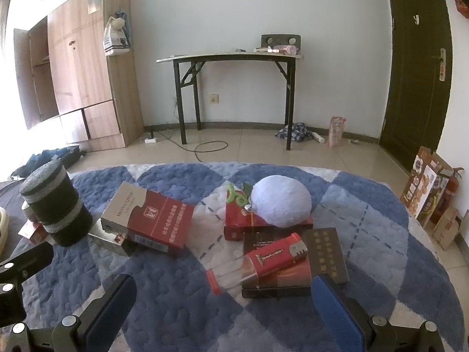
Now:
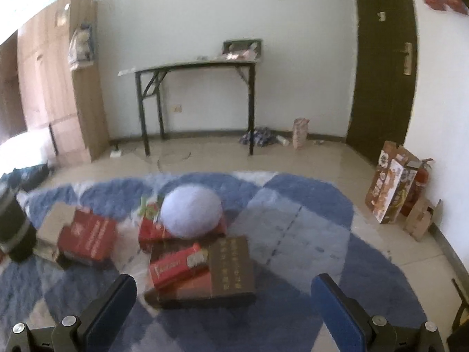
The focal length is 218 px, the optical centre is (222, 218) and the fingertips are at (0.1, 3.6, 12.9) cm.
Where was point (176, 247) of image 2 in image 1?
[269, 236]
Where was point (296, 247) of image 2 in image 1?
[369, 241]
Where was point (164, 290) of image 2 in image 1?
[264, 279]
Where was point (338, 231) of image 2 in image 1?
[400, 230]
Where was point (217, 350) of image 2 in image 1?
[308, 337]
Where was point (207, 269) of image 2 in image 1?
[304, 258]
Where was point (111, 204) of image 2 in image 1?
[177, 188]
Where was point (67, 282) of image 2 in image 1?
[133, 270]
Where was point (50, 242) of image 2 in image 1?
[118, 224]
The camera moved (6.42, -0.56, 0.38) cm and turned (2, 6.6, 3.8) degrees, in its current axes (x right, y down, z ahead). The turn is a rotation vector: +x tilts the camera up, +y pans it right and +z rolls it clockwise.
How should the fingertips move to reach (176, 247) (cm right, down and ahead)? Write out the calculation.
Same point in image 1: (269, 236)
Lens distortion: small
Corrected for the turn = (269, 236) rotated by (-2, -6.6, -3.8) degrees = (245, 241)
Parallax in x = 245 - 176 = 69 px
Pixels from centre = 245 - 222 = 23 px
Depth = (focal length * move right - pixels from centre * move ahead) / parallax = (218 * 6.42 - 23 * 0.38) / 69 = (1399.56 - 8.74) / 69 = 1390.82 / 69 = 20.2 cm
Right of the camera = (x - centre x) * depth / focal length = (176 - 222) * 20.2 / 218 = -4.3 cm
Down from the camera = (y - centre y) * depth / focal length = (247 - 218) * 20.2 / 218 = 2.7 cm
Offset = (right, down, depth) - fingertips = (-4.3, 2.7, 20.2) - (0.1, 3.6, 12.9) = (-4.4, -0.9, 7.3) cm
If I closed now, would that point be between the fingertips? no
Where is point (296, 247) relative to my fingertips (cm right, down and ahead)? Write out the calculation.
Same point in image 1: (369, 241)
Lens distortion: too large to triangulate
Depth: about 21.7 cm
Right of the camera: about 7.8 cm
Down from the camera: about 3.0 cm
Offset = (right, down, depth) - fingertips = (7.8, 3.0, 21.7) - (0.1, 3.6, 12.9) = (7.7, -0.6, 8.8) cm
If I closed now, would that point be between the fingertips? no
